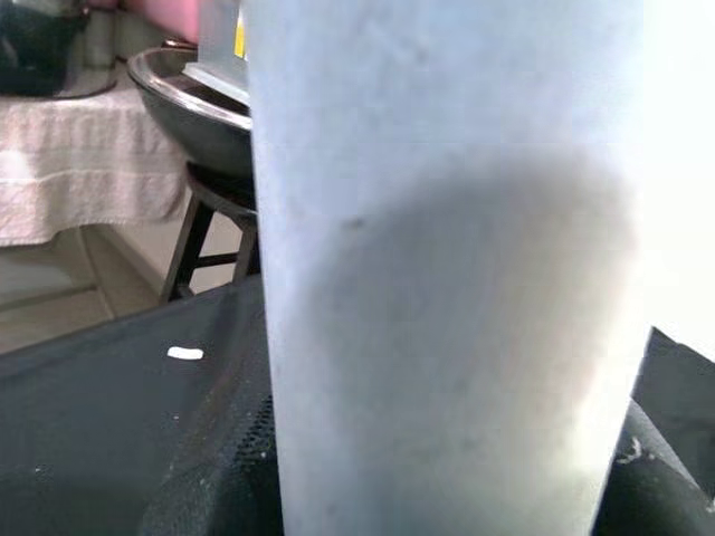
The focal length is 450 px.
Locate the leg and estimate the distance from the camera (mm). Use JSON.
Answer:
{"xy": [448, 258], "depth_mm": 47}

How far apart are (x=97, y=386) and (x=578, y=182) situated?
0.291 m

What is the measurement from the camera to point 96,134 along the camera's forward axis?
0.632 metres

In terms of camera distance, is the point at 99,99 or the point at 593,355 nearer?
the point at 593,355

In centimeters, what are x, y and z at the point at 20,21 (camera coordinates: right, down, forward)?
(-38.3, -27.5, 51.2)

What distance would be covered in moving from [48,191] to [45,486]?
54.7 cm

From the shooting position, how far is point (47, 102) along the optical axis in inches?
22.47

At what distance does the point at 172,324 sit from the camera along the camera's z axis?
1.063ft

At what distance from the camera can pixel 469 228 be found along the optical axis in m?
0.045

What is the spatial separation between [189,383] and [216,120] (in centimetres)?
28.9

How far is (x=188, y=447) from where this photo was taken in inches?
2.50

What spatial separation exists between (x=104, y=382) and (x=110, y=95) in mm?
513

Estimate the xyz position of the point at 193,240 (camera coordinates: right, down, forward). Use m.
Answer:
(-0.250, -0.036, 0.685)

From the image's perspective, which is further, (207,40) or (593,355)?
(207,40)

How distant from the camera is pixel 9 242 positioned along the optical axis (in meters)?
0.636

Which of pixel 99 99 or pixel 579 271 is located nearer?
pixel 579 271

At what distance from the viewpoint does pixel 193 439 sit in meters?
0.064

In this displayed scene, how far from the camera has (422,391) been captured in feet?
0.171
